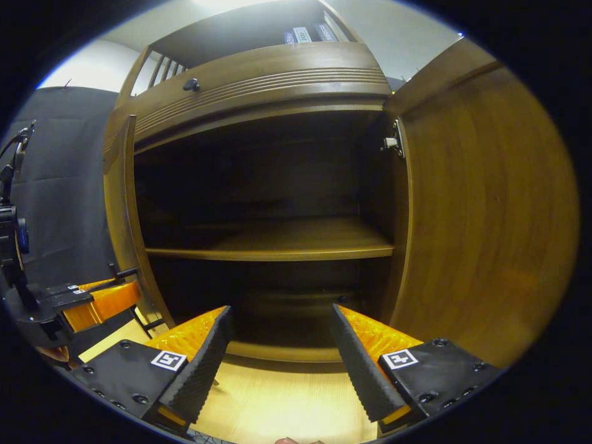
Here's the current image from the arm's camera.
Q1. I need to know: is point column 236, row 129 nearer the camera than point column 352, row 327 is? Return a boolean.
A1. False

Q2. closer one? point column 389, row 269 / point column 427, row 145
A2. Point column 427, row 145.

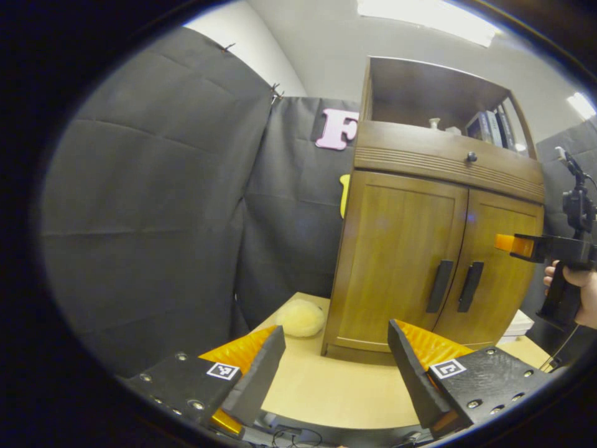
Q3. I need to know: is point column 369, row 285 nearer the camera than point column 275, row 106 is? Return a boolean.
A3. True

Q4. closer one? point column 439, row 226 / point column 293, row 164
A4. Point column 439, row 226.

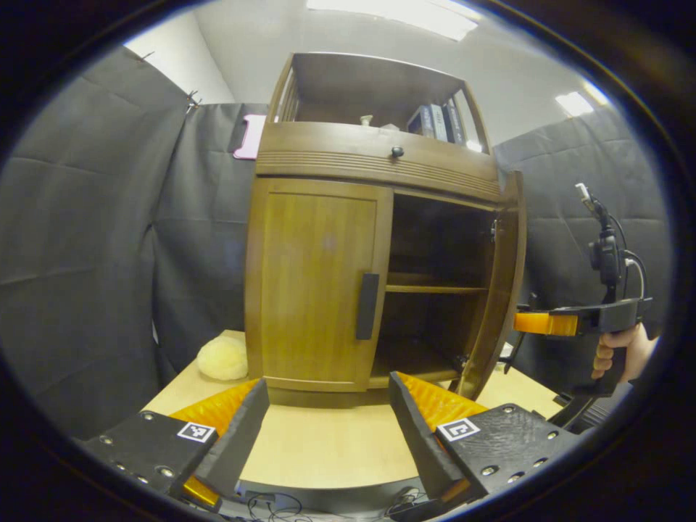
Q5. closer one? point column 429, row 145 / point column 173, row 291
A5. Point column 429, row 145.

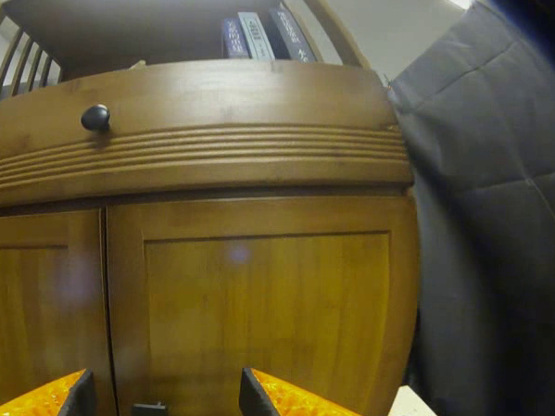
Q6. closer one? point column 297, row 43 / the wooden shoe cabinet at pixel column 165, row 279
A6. The wooden shoe cabinet at pixel column 165, row 279.

